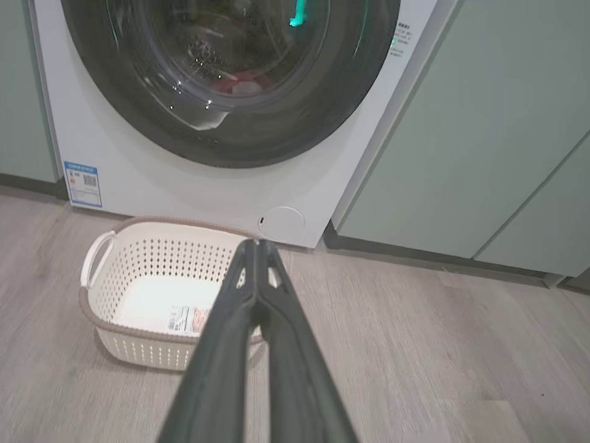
Which is the far one, point column 162, row 304 or point column 576, row 326?
[A] point column 162, row 304
[B] point column 576, row 326
=> [B]
As seen in the photo, which lies farther from the camera: point column 576, row 176 or point column 295, row 139?
[A] point column 576, row 176
[B] point column 295, row 139
=> [A]
Guess how far point column 198, row 99 is from the lens.
[A] 21 inches
[B] 10 inches
=> [A]
closer one? point column 461, row 170 / point column 106, row 122
[A] point column 461, row 170
[B] point column 106, row 122
=> [B]
Measure the straight-line distance from point column 106, row 122 to point column 576, row 326.
[A] 30 inches
[B] 10 inches
[C] 17 inches
[D] 54 inches
=> [D]
